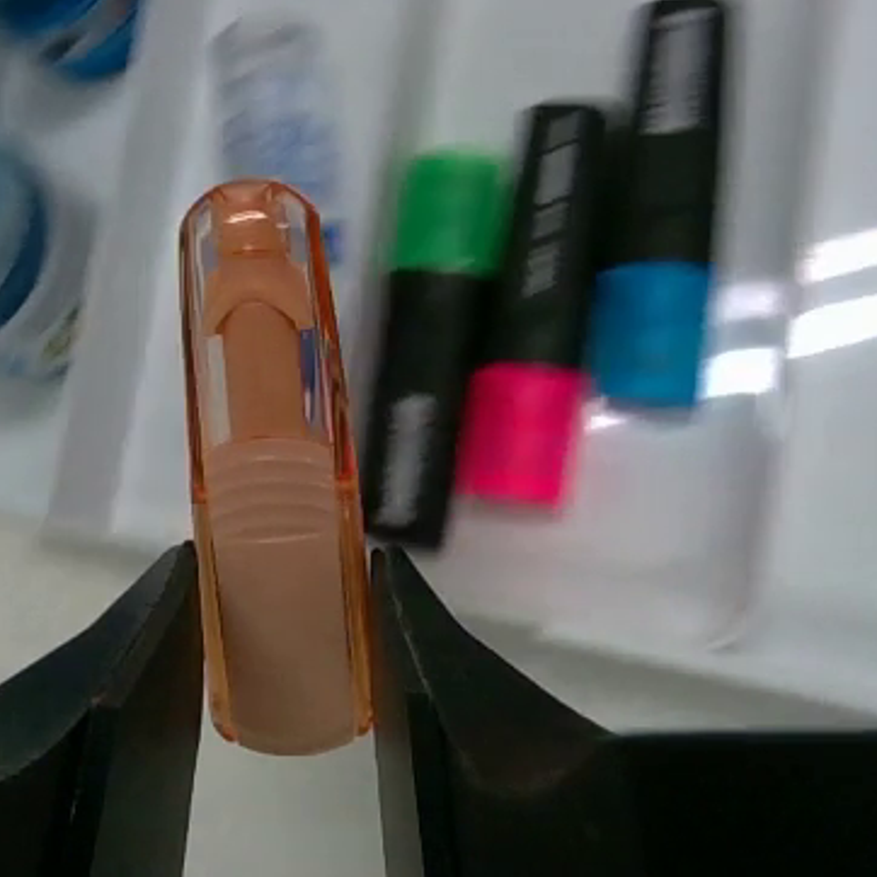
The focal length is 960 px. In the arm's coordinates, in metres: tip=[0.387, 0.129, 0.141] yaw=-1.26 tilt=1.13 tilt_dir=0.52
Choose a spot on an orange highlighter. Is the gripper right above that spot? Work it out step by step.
Orange highlighter: at (267, 434)
Where the gripper would land: (291, 566)
Gap right in the image ≈ 0.005 m, ignoring height (the point only appears left of the landing spot because of the viewpoint)
Gap up in the image ≈ 0.017 m
Image right, in the arm's axes = (cos(yaw), sin(yaw)) = (cos(-1.26), sin(-1.26)) = (0.306, -0.952)
Image up, in the arm's axes = (-sin(yaw), cos(yaw)) = (0.952, 0.306)
Move = gap right · image right + gap up · image up = 0.005 · (0.306, -0.952) + 0.017 · (0.952, 0.306) = (0.018, 0.000) m
Target = tip + move = (0.387, 0.129) + (0.018, 0.000) = (0.405, 0.129) m
Distance to move = √(0.018² + 0.000²) = 0.018 m
Lined up (within 0.02 m)? 0.018 < 0.02, so yes
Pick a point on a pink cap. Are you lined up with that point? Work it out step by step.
Pink cap: at (522, 430)
Where the gripper would land: (291, 566)
Gap right in the image ≈ 0.018 m
Gap up in the image ≈ 0.039 m
Image right, in the arm's axes = (cos(yaw), sin(yaw)) = (cos(-1.26), sin(-1.26)) = (0.306, -0.952)
Image up, in the arm's axes = (-sin(yaw), cos(yaw)) = (0.952, 0.306)
Move = gap right · image right + gap up · image up = 0.018 · (0.306, -0.952) + 0.039 · (0.952, 0.306) = (0.043, -0.005) m
Target = tip + move = (0.387, 0.129) + (0.043, -0.005) = (0.430, 0.124) m
Distance to move = √(0.043² + (-0.005)²) = 0.043 m
Lined up (within 0.02 m)? 0.043 ≥ 0.02, so no
